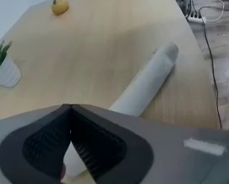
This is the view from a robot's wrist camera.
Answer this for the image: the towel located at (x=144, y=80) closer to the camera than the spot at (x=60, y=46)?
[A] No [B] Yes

[B]

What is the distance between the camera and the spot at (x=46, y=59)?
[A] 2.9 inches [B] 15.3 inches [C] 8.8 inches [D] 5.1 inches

[B]

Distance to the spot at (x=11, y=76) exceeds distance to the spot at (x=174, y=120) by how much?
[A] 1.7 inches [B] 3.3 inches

[B]

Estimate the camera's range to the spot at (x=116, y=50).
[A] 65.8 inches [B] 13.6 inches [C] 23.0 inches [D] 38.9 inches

[B]

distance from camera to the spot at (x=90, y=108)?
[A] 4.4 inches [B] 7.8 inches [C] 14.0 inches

[A]

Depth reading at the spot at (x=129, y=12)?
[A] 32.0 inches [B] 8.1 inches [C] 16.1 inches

[C]

